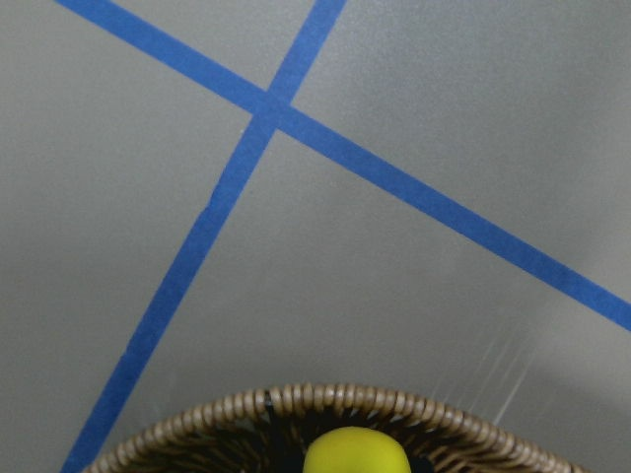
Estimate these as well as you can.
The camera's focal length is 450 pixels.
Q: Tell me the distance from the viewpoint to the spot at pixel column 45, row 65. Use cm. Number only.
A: 19.3
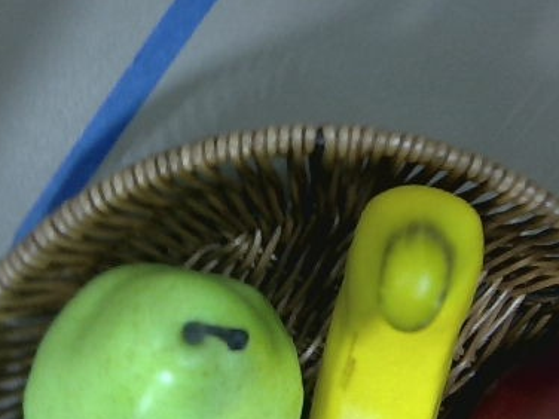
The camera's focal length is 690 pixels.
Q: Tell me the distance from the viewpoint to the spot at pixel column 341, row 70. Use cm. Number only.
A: 20.7
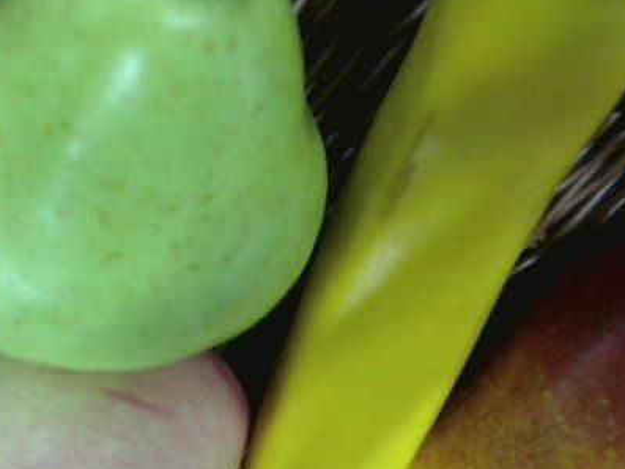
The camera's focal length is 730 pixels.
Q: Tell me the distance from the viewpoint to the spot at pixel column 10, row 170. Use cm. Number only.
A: 10.4
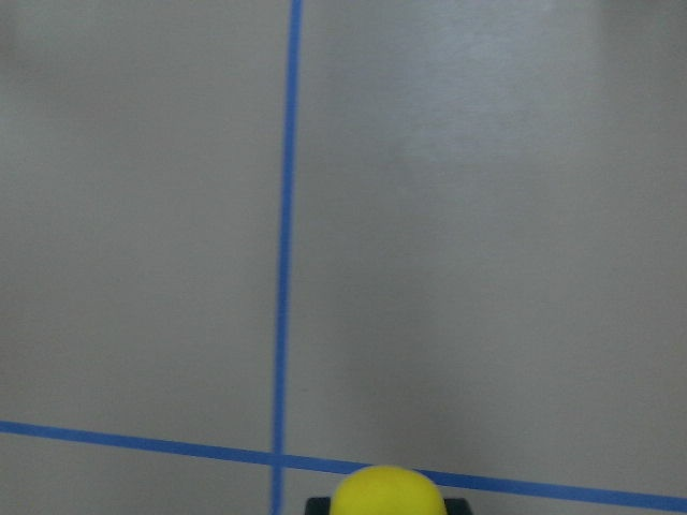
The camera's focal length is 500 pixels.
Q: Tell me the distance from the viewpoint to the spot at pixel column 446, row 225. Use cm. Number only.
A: 36.7
